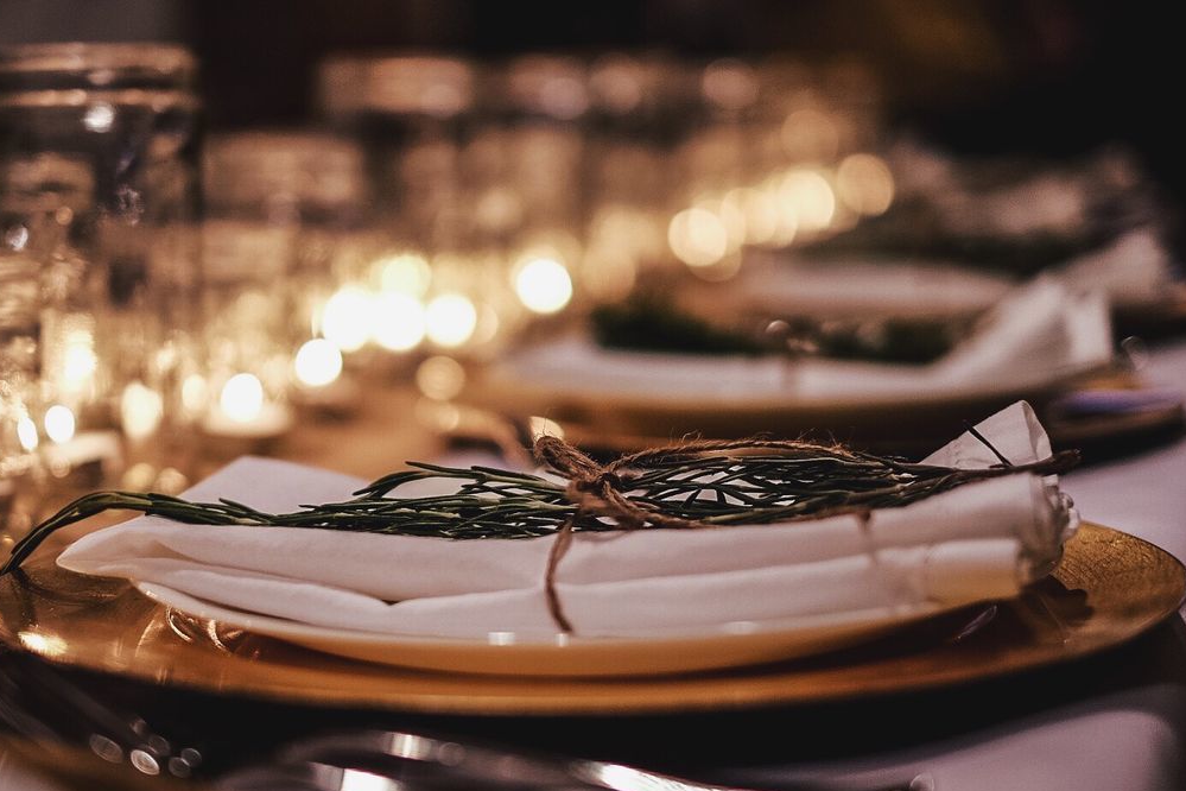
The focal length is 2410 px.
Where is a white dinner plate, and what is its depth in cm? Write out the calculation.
Position in the image: (568, 650)
Opposite edges: (143, 589), (939, 613)
Apparent span = √((939 - 143)² + (613 - 589)²) = 796 px
Actual span ≈ 21.1 cm
Distance from the camera = focal length · actual span / apparent span = 2410 · 21.1 / 796 = 63.9 cm
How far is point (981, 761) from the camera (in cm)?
62.2
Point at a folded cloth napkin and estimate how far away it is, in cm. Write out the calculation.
Position in the image: (606, 563)
Opposite edges: (59, 563), (1061, 540)
Apparent span = √((1061 - 59)² + (563 - 540)²) = 1002 px
Actual span ≈ 27.6 cm
Distance from the camera = focal length · actual span / apparent span = 2410 · 27.6 / 1002 = 66.4 cm
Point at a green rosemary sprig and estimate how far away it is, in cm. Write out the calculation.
Position in the image: (582, 491)
Opposite edges: (12, 551), (1067, 460)
Apparent span = √((1067 - 12)² + (551 - 460)²) = 1059 px
Actual span ≈ 31.5 cm
Distance from the camera = focal length · actual span / apparent span = 2410 · 31.5 / 1059 = 71.7 cm
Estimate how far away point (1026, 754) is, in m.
0.627
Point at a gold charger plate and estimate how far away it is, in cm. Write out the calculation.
Position in the image: (904, 660)
Opposite edges: (11, 643), (1178, 606)
Apparent span = √((1178 - 11)² + (643 - 606)²) = 1168 px
Actual span ≈ 32.1 cm
Distance from the camera = focal length · actual span / apparent span = 2410 · 32.1 / 1168 = 66.2 cm
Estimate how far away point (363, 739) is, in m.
0.600
